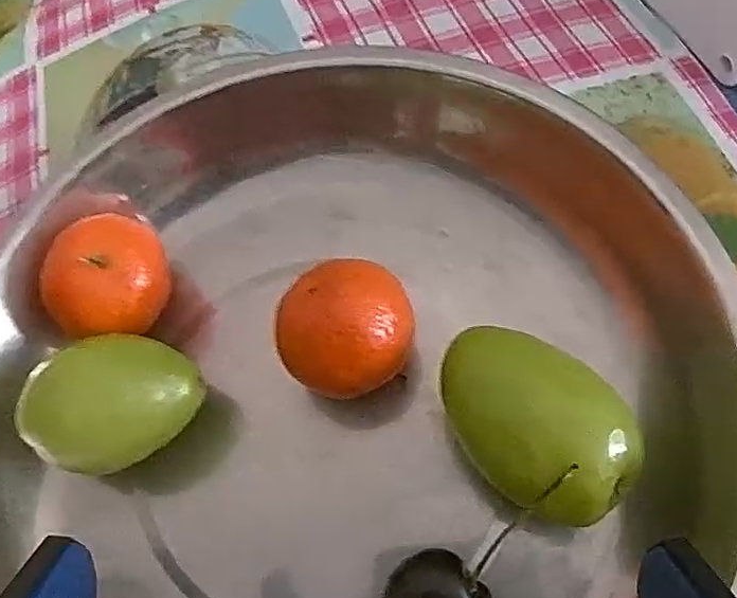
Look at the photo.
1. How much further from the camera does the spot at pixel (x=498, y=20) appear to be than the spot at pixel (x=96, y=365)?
8.1 centimeters
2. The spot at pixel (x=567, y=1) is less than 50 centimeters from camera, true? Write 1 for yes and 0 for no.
1
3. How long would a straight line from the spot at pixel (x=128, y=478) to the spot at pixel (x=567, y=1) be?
24.0 centimeters
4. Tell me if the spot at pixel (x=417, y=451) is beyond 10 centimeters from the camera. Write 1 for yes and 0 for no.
1
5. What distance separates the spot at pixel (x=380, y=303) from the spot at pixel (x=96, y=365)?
7.5 centimeters
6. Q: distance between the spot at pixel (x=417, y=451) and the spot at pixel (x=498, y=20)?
17.0 centimeters
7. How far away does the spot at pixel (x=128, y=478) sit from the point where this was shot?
17.7 centimeters
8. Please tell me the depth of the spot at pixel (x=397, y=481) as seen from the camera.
16.8 centimeters
